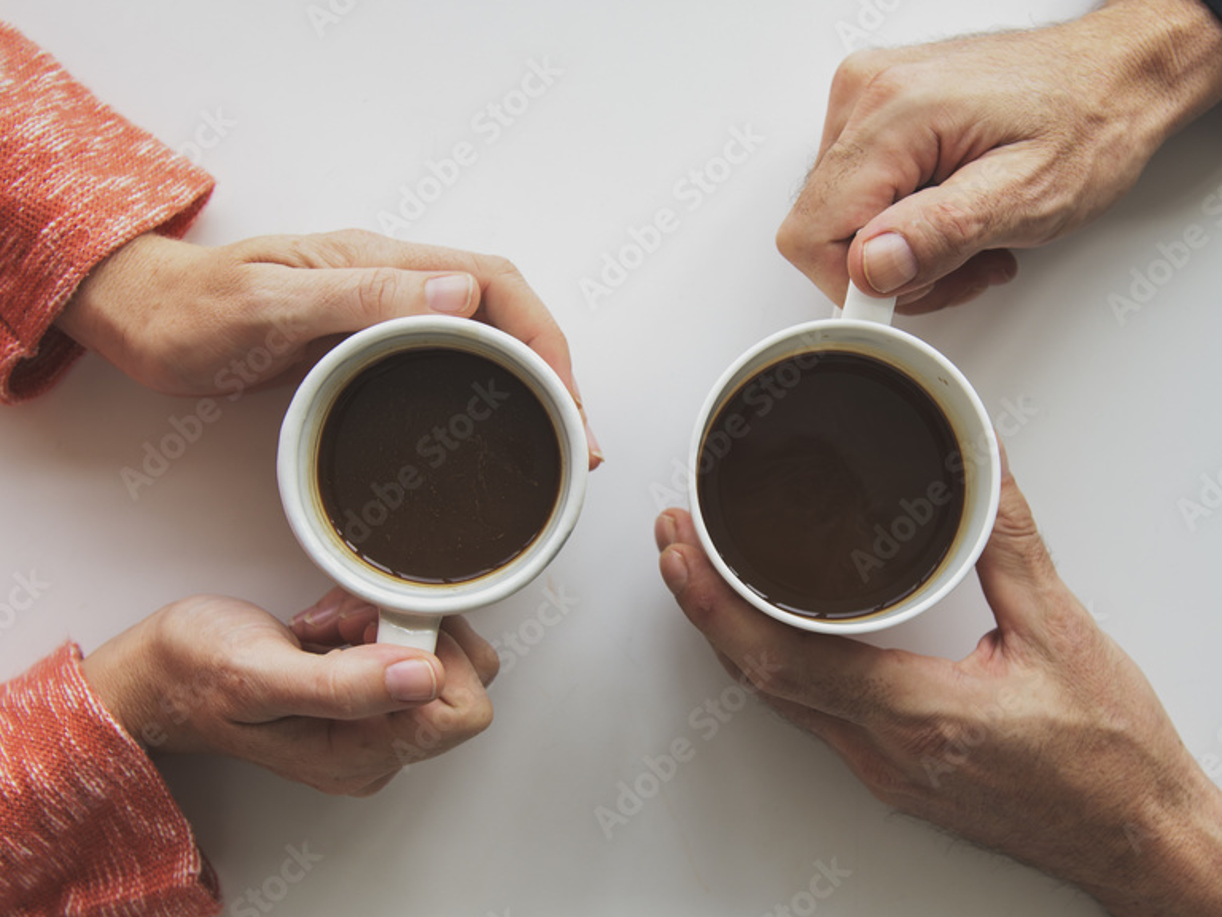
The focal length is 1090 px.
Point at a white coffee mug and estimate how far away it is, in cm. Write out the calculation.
Location: (947, 397)
Edge pixels: (852, 285), (922, 610)
Size in the image = √((922 - 852)² + (610 - 285)²) = 332 px
True size ≈ 9.4 cm
Distance from the camera = focal length · true size / size in the image = 1090 · 9.4 / 332 = 30.9 cm
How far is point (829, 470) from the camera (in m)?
0.333
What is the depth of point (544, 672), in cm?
40.1
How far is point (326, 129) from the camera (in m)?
0.402
